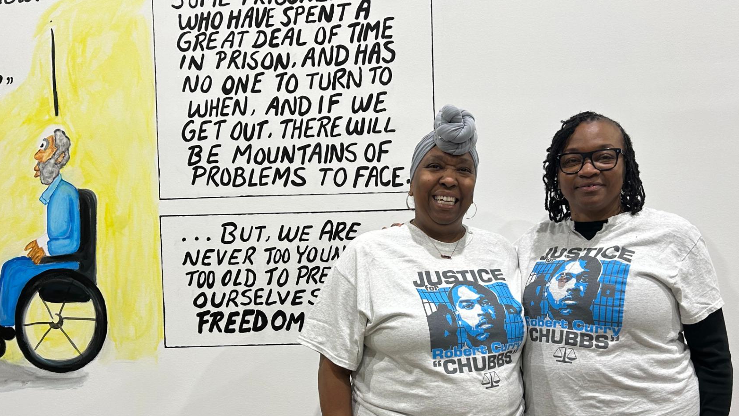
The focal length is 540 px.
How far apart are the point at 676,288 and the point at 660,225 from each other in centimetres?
15

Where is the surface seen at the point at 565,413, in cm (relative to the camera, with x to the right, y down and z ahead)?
(44, 46, 120)

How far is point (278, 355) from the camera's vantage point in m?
1.86

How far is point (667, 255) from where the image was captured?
121 cm

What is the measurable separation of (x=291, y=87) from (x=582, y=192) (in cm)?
104

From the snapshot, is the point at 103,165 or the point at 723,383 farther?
the point at 103,165

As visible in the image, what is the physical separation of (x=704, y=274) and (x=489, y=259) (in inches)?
18.9

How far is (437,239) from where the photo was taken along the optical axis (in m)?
1.34

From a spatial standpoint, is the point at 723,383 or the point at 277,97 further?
the point at 277,97

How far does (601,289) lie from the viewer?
1.19 m

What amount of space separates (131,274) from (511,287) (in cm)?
129

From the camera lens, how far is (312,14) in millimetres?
1848

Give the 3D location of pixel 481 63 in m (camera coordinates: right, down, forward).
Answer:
(0.38, -0.50, 1.83)

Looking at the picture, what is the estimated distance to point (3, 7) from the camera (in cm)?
190

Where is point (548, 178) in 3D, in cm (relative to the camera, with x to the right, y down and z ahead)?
(48, -8, 144)

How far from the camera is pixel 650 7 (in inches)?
71.6

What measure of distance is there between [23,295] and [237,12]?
1.22 metres

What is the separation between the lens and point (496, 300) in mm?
1237

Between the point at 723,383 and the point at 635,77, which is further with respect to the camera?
the point at 635,77

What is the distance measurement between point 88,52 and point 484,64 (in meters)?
1.37

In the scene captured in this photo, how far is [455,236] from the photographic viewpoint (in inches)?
53.3
